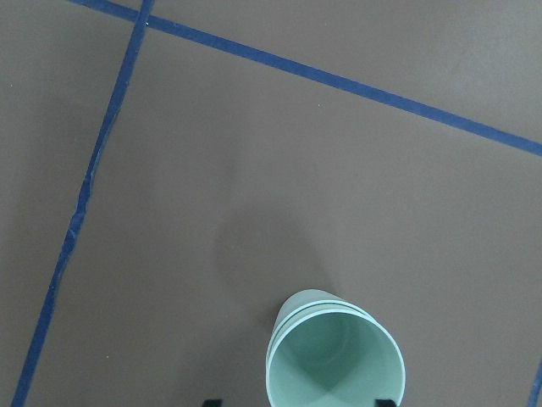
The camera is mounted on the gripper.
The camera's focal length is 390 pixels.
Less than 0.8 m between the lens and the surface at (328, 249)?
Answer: yes
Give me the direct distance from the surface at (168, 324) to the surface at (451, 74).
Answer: 0.305 m
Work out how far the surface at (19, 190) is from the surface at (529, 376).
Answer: 0.439 m
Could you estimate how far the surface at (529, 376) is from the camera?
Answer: 0.321 m
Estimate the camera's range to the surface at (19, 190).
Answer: 0.310 m
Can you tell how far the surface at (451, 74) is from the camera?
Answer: 0.320 m
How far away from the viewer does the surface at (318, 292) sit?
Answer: 0.305 m
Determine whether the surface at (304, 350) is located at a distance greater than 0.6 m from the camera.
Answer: no
